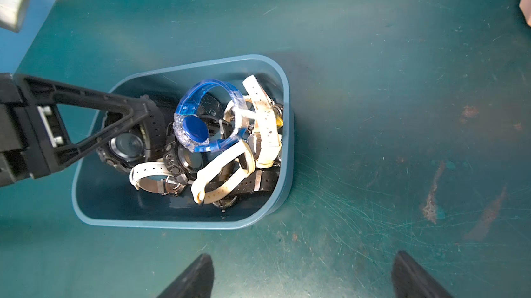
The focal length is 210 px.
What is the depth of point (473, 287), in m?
0.184
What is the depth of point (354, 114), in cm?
25.4
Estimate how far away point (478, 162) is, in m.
0.211
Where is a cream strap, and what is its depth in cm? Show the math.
Location: (207, 173)
Edges: (193, 198), (251, 152)
Size in pixels = √((251 − 193)² + (198 − 152)²) = 74 px
Physical size ≈ 7.4 cm
Depth = focal length × physical size / size in pixels = 210 × 7.4 / 74 = 21.0 cm
